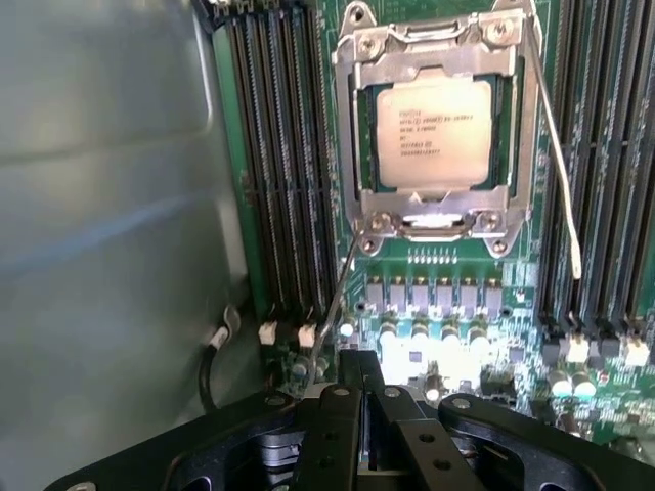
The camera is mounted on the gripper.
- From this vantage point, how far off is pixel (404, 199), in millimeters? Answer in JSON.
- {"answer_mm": 167}
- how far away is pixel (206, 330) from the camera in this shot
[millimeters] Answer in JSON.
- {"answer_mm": 181}
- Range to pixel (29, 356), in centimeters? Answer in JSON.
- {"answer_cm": 9.9}
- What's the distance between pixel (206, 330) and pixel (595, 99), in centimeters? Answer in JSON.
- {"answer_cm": 18.0}
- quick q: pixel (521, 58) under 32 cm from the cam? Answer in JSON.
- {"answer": true}
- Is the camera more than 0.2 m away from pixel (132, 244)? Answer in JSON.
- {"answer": false}
